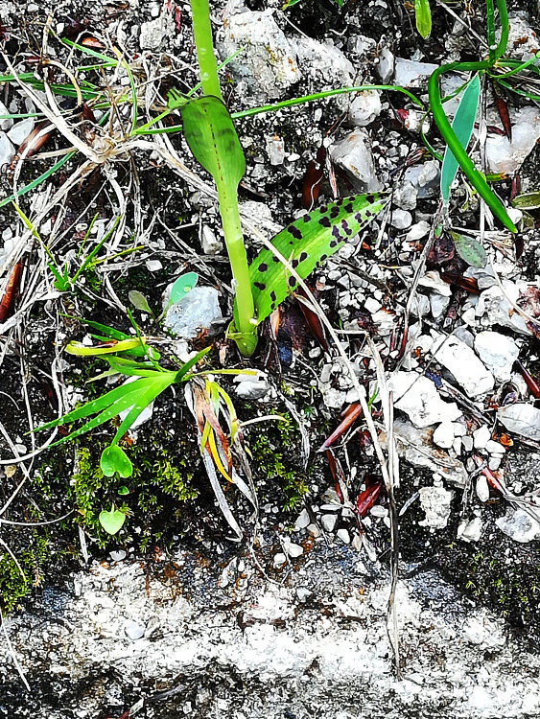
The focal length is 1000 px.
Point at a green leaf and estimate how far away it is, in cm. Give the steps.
Position in the image: (308, 247)
Edges: (253, 293), (378, 195)
Apparent span = sqrt((378 - 253)^2 + (293 - 195)^2) = 159 px
Physical span: about 5.2 cm
Distance from the camera = focal length * physical span / apparent span = 1000 * 5.2 / 159 = 32.7 cm
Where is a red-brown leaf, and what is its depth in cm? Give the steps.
Position in the image: (342, 425)
Edges: (322, 451), (359, 403)
Apparent span = sqrt((359 - 322)^2 + (451 - 403)^2) = 61 px
Physical span: about 2.1 cm
Distance from the camera = focal length * physical span / apparent span = 1000 * 2.1 / 61 = 34.4 cm
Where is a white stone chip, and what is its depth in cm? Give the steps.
Position in the image: (421, 400)
Edges: (390, 378), (451, 421)
Apparent span = sqrt((451 - 390)^2 + (421 - 378)^2) = 75 px
Physical span: about 2.5 cm
Distance from the camera = focal length * physical span / apparent span = 1000 * 2.5 / 75 = 33.3 cm
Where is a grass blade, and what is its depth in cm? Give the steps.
Position in the image: (460, 133)
Edges: (444, 202), (477, 74)
Apparent span = sqrt((477 - 444)^2 + (202 - 74)^2) = 132 px
Physical span: about 4.3 cm
Distance from the camera = focal length * physical span / apparent span = 1000 * 4.3 / 132 = 32.6 cm
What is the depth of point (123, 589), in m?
0.35
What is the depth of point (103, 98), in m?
0.34
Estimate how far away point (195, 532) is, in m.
0.35
